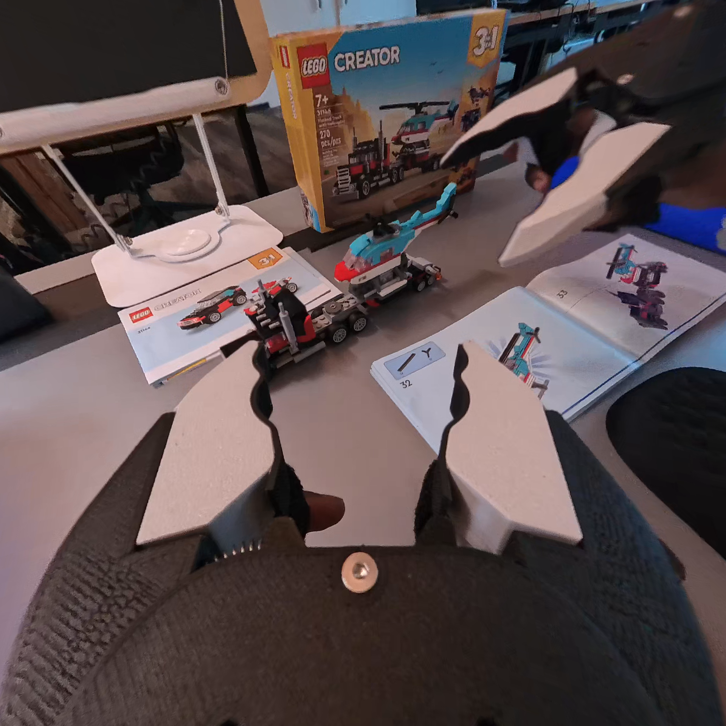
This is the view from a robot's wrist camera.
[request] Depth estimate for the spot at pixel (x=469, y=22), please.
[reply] 33.1 centimetres.
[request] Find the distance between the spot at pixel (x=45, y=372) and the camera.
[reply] 29.1 centimetres.
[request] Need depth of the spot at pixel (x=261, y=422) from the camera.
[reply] 8.3 centimetres.
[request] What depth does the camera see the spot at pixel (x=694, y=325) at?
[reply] 28.2 centimetres.
